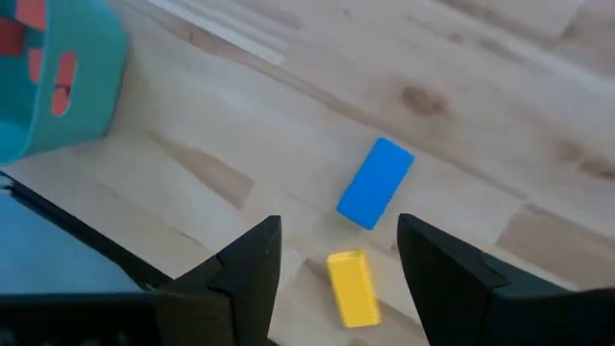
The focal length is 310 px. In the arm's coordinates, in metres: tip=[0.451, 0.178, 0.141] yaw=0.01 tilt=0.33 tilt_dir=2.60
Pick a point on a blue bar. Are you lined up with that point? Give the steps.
Blue bar: at (374, 183)
Where the gripper would land: (376, 166)
Gap right in the image ≈ -0.001 m
Gap up in the image ≈ -0.012 m
Image right, in the arm's axes = (cos(yaw), sin(yaw)) = (cos(0.01), sin(0.01)) = (1.000, 0.010)
Image up, in the arm's axes = (-sin(yaw), cos(yaw)) = (-0.010, 1.000)
Move = gap right · image right + gap up · image up = -0.001 · (1.000, 0.010) + (-0.012) · (-0.010, 1.000) = (-0.001, -0.012) m
New position = tip + move = (0.451, 0.178) + (-0.001, -0.012) = (0.450, 0.166) m
Length of the move = √((-0.001)² + (-0.012)²) = 0.012 m
Lined up (within 0.02 m)? 0.012 < 0.02, so yes
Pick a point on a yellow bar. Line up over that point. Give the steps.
Yellow bar: at (353, 287)
Where the gripper would land: (376, 166)
Gap right in the image ≈ -0.015 m
Gap up in the image ≈ -0.099 m
Image right, in the arm's axes = (cos(yaw), sin(yaw)) = (cos(0.01), sin(0.01)) = (1.000, 0.010)
Image up, in the arm's axes = (-sin(yaw), cos(yaw)) = (-0.010, 1.000)
Move = gap right · image right + gap up · image up = -0.015 · (1.000, 0.010) + (-0.099) · (-0.010, 1.000) = (-0.014, -0.099) m
New position = tip + move = (0.451, 0.178) + (-0.014, -0.099) = (0.437, 0.079) m
Length of the move = √((-0.014)² + (-0.099)²) = 0.100 m
Lined up before the move (within 0.02 m)? 0.100 ≥ 0.02, so no
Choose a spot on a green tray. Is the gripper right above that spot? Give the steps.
Green tray: at (58, 86)
Where the gripper would land: (376, 166)
Gap right in the image ≈ -0.218 m
Gap up in the image ≈ 0.057 m
Image right, in the arm's axes = (cos(yaw), sin(yaw)) = (cos(0.01), sin(0.01)) = (1.000, 0.010)
Image up, in the arm's axes = (-sin(yaw), cos(yaw)) = (-0.010, 1.000)
Move = gap right · image right + gap up · image up = -0.218 · (1.000, 0.010) + 0.057 · (-0.010, 1.000) = (-0.219, 0.055) m
New position = tip + move = (0.451, 0.178) + (-0.219, 0.055) = (0.232, 0.233) m
Length of the move = √((-0.219)² + 0.055²) = 0.226 m
Lined up (within 0.02 m)? 0.226 ≥ 0.02, so no
